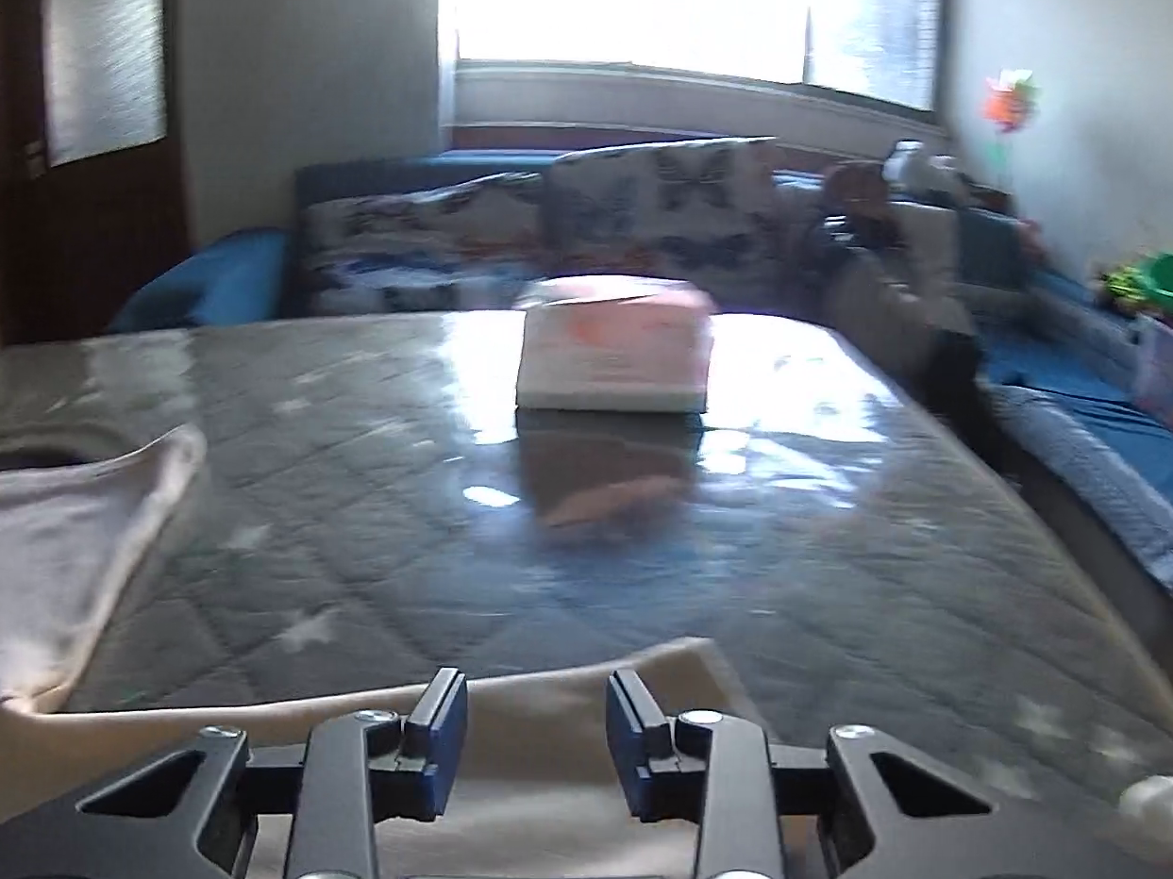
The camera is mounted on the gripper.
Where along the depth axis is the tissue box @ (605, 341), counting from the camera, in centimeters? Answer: Roughly 38.1 centimeters
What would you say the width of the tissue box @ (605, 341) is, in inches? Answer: Roughly 4.2 inches
